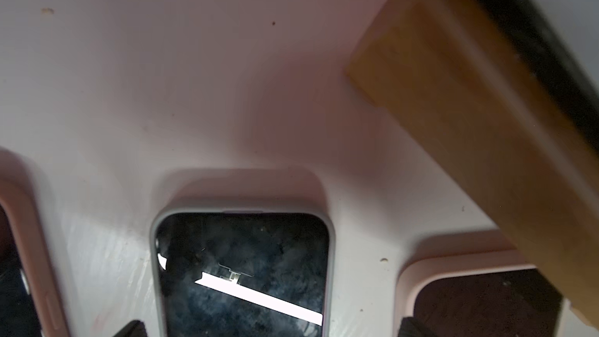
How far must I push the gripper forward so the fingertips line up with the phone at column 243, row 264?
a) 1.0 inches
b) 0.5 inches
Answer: a
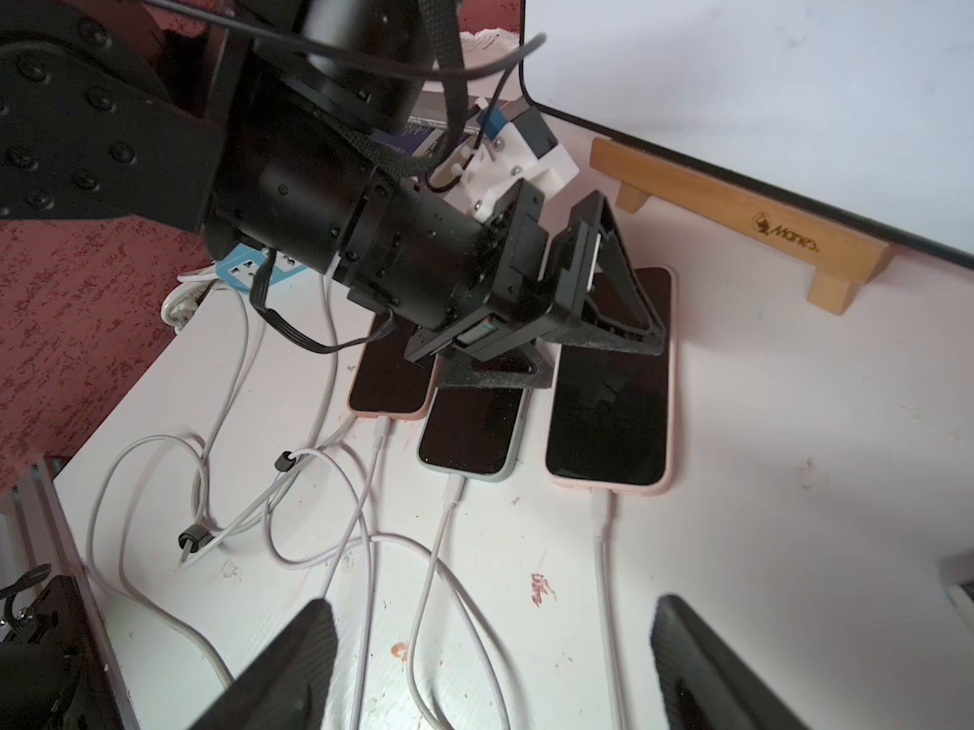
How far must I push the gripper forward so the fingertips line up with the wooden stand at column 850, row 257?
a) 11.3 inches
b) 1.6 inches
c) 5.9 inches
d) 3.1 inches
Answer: c
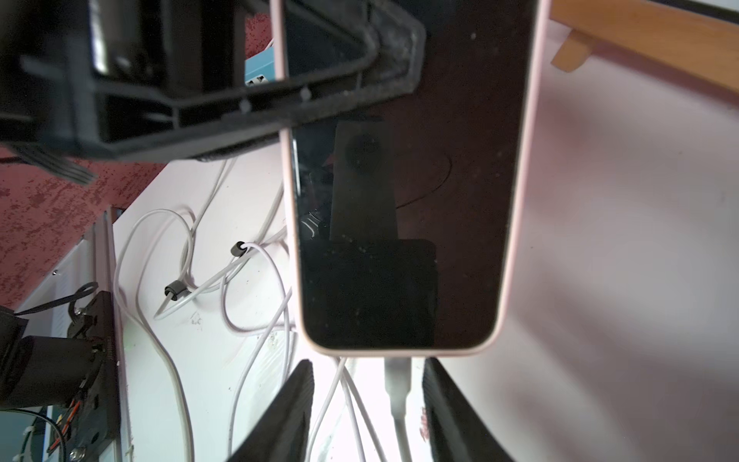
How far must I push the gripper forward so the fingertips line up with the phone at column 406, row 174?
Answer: 0.7 inches
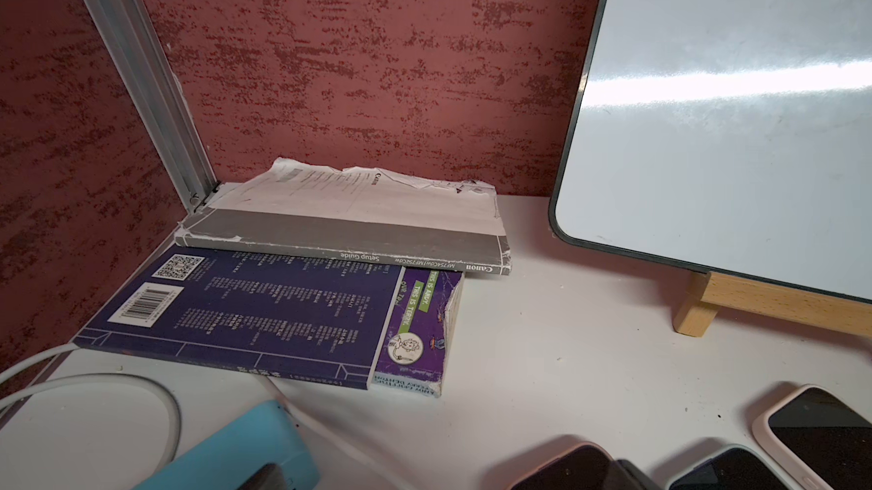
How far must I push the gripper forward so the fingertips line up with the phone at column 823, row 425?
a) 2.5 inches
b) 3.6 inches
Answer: b
